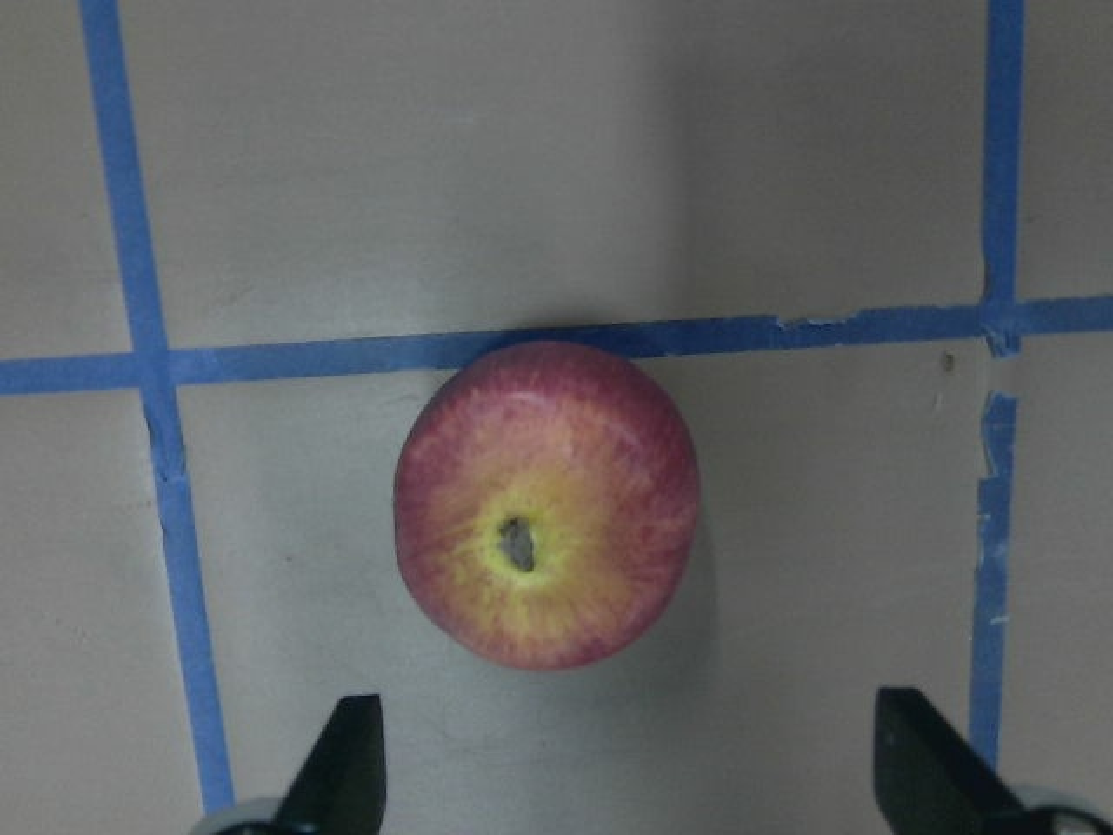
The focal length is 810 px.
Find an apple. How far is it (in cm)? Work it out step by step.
Location: (545, 507)
Endpoints: (546, 343), (546, 668)
Apparent size = 668 - 343 = 325 px
Real size ≈ 7.5 cm
Distance = focal length · real size / apparent size = 810 · 7.5 / 325 = 18.7 cm
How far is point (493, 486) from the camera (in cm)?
17.5
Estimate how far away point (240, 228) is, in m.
0.22
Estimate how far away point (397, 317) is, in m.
0.22
